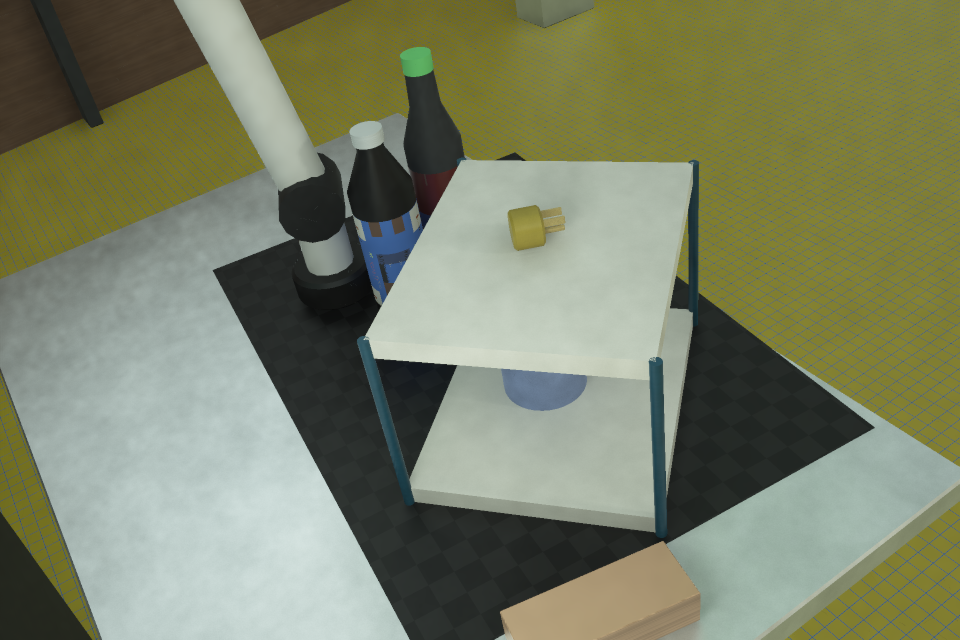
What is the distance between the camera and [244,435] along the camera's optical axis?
2.796 ft

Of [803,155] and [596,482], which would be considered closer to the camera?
[596,482]

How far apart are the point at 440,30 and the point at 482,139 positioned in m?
0.891

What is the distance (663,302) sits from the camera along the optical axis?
63.8cm

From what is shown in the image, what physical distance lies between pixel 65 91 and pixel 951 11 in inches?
114.18

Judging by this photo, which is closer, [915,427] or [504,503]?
[504,503]

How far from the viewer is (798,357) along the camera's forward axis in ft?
5.944

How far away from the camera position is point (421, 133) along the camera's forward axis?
3.028ft

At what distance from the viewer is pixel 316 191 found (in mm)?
898

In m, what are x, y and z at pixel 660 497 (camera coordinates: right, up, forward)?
(0.130, -0.128, 0.670)

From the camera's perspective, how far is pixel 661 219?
2.351 ft

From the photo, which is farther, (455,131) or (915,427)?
(915,427)

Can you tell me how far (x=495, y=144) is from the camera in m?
2.658

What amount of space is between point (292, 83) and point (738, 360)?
8.756 feet

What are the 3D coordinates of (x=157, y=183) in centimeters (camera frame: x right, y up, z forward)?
(-96.1, 40.7, 276.9)

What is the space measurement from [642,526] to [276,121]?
488 mm

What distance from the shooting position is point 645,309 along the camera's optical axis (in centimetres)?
63.5

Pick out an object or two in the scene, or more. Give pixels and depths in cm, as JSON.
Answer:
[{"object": "bottle", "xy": [382, 208], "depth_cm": 86.6}, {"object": "plug", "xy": [533, 225], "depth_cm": 69.2}]
